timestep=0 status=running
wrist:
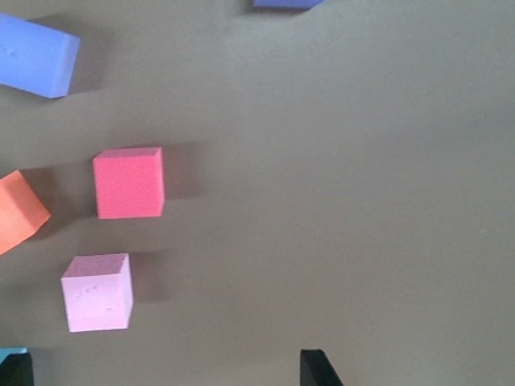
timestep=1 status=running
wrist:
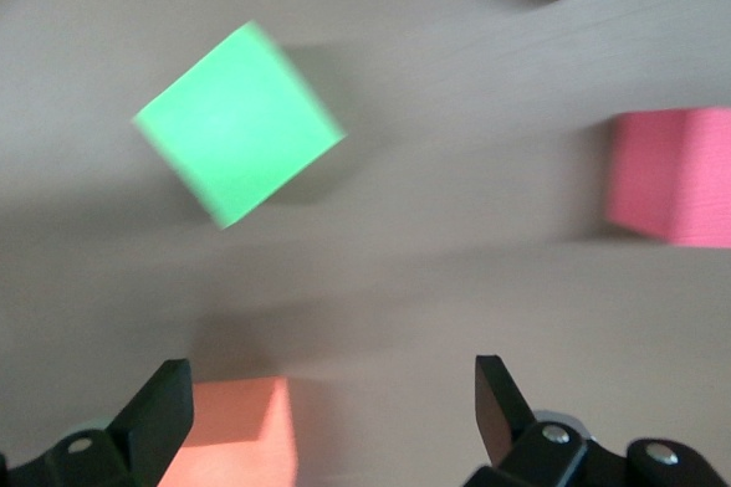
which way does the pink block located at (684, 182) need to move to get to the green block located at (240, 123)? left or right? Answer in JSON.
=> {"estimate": "left"}
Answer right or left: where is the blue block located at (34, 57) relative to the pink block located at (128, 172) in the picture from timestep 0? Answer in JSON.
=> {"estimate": "left"}
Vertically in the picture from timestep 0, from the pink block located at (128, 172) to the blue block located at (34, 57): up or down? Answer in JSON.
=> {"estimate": "up"}
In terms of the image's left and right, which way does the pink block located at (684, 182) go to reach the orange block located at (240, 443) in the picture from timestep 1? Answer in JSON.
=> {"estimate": "left"}
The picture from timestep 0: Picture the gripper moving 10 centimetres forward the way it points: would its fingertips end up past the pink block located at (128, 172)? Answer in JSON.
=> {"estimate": false}
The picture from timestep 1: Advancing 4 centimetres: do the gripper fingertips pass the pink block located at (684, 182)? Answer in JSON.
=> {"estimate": false}
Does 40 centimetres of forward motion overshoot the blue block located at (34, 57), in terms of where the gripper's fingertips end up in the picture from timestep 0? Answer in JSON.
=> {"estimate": true}
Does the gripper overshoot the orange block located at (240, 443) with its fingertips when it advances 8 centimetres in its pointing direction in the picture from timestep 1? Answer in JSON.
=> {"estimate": true}
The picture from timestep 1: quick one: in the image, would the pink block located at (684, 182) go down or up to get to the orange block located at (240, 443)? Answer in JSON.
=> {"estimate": "down"}
